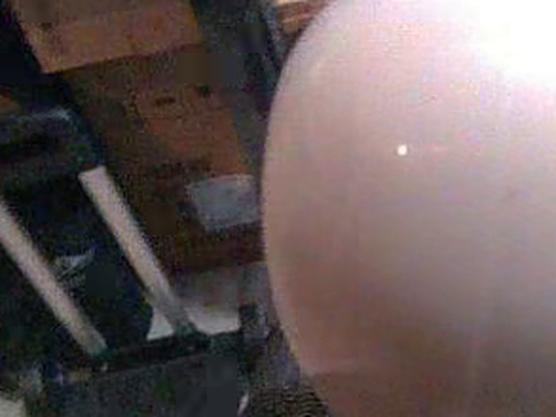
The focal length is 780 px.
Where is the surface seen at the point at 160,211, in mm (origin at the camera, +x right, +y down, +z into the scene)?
(-156, 6, 1068)

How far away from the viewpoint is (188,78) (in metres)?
0.918

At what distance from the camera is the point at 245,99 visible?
0.798 meters

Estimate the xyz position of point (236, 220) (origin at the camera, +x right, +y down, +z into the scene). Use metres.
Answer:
(-0.056, 0.018, 1.067)

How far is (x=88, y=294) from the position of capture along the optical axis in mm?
971

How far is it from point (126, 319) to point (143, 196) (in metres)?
0.167

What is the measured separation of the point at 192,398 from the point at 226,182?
0.927 feet

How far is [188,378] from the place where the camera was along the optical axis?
930 mm

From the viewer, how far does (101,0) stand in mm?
813

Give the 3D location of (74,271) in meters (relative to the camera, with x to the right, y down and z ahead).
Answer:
(-0.244, 0.079, 0.964)

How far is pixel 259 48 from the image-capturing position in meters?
0.762

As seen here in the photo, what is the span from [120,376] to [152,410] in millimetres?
74

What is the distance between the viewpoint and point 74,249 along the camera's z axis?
964 mm

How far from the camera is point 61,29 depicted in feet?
2.758

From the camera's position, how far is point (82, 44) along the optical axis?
0.851 metres
